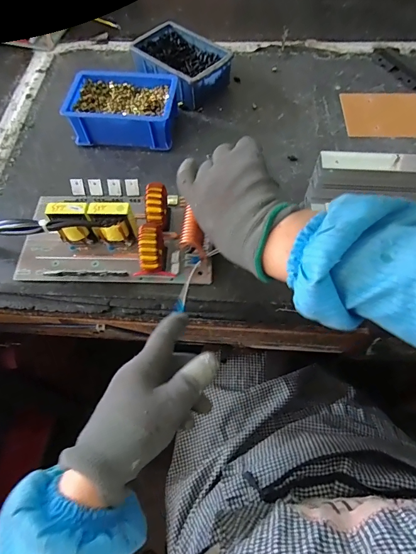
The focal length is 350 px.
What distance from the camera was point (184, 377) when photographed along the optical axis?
0.288 m

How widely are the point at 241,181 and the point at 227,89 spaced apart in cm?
34.8

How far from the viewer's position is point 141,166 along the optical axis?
498 mm

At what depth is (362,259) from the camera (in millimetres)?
252

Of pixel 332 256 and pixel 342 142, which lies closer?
pixel 332 256

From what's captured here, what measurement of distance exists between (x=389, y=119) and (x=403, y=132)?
31 millimetres

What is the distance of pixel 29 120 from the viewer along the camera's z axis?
55.8cm

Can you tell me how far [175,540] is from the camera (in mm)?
409

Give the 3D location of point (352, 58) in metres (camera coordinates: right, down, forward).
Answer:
(0.257, -0.391, 0.630)

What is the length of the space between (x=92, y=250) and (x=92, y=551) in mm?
290

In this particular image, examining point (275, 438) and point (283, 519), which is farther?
point (275, 438)

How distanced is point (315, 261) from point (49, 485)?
0.827 feet

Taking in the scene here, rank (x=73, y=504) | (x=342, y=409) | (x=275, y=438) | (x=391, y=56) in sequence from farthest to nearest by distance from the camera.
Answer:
(x=391, y=56)
(x=342, y=409)
(x=275, y=438)
(x=73, y=504)

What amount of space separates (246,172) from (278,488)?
0.989 ft

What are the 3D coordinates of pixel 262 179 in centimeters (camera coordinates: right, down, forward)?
(4.8, -8.5, 30.8)

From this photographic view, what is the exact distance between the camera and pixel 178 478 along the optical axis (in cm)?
44.7

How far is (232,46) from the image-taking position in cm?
65.1

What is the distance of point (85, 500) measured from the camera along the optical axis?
23.8 centimetres

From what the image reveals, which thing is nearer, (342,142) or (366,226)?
(366,226)

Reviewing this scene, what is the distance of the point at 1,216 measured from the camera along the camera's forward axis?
0.457 meters

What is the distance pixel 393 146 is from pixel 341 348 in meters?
0.304

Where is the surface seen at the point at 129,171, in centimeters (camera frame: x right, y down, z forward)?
(-10.9, -14.7, 49.2)

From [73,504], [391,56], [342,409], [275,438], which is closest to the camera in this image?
[73,504]
